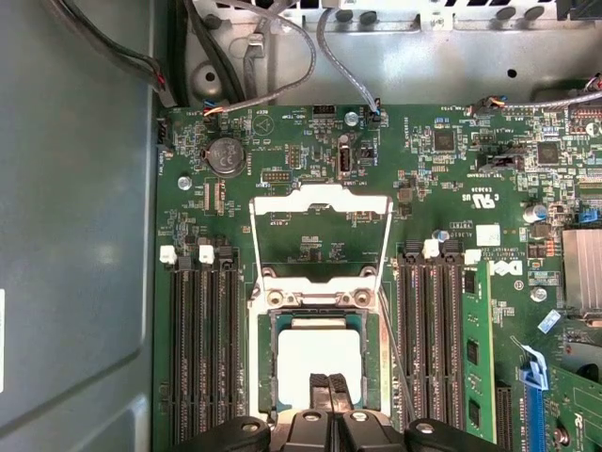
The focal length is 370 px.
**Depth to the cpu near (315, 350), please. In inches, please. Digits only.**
7.6

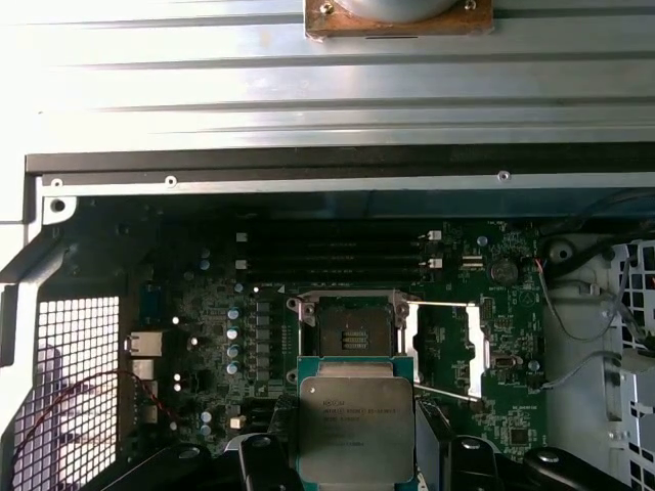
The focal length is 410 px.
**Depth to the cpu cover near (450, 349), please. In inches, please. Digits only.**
12.0

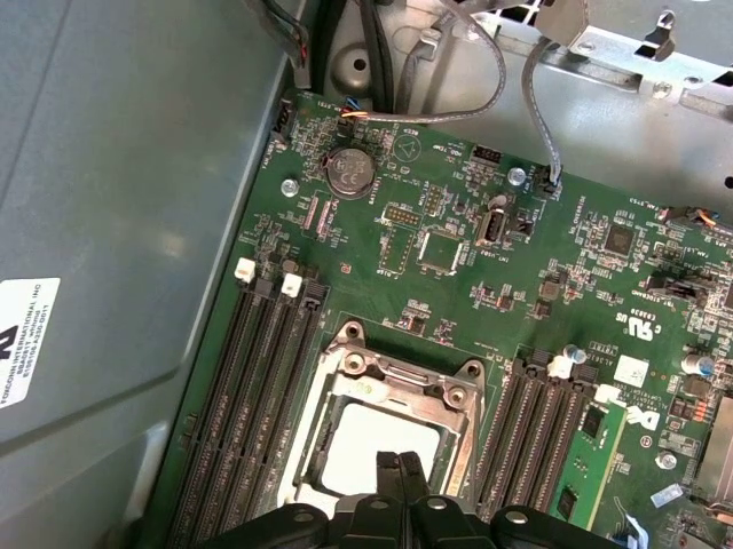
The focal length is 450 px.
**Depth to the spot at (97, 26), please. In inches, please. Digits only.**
3.6

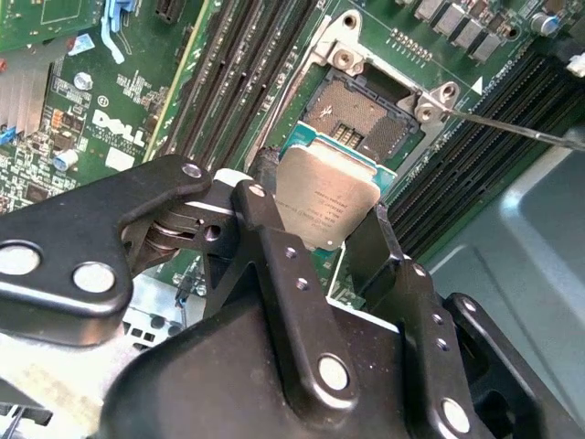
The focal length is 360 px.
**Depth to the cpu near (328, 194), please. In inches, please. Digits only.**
5.7

